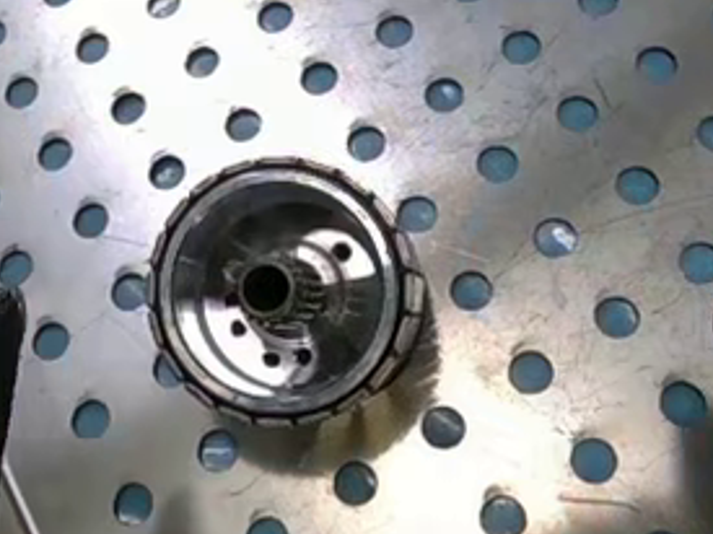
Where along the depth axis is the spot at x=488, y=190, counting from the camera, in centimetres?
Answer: The spot at x=488, y=190 appears at a camera distance of 16.1 centimetres.
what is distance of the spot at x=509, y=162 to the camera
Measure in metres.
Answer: Relative to the camera, the spot at x=509, y=162 sits at a depth of 0.163 metres.
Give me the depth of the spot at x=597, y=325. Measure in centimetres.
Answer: The range from the camera to the spot at x=597, y=325 is 15.2 centimetres.
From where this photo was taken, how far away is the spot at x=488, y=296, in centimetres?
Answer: Measured from the camera, the spot at x=488, y=296 is 15.5 centimetres away.
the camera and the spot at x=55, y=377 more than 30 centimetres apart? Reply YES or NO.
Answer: NO.
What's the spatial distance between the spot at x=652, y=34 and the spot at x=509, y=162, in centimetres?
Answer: The straight-line distance between the spot at x=652, y=34 and the spot at x=509, y=162 is 3.1 centimetres.
